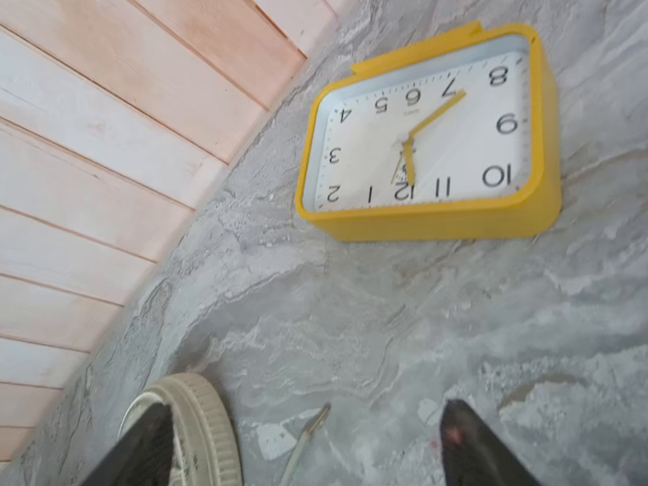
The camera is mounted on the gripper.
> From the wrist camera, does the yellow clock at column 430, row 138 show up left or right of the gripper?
Right.
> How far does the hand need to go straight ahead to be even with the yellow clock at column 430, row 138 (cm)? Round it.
Approximately 15 cm.
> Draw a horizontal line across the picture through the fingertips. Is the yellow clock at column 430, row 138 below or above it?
Above.
